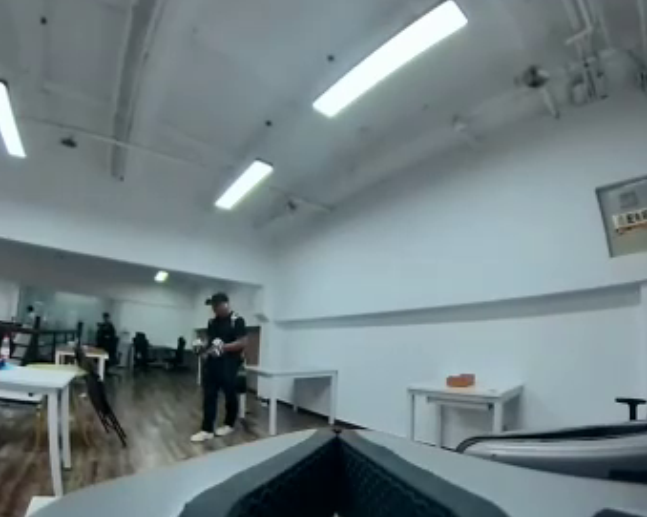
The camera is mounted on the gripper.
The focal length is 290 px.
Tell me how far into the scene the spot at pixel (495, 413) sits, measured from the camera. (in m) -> approximately 1.627 m
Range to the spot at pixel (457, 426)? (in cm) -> approximately 226.9 cm
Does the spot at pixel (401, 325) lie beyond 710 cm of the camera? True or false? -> false
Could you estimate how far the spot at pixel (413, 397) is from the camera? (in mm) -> approximately 2162 mm
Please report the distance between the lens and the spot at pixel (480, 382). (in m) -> approximately 2.224 m
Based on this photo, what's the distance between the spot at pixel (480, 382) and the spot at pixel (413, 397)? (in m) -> approximately 0.660 m
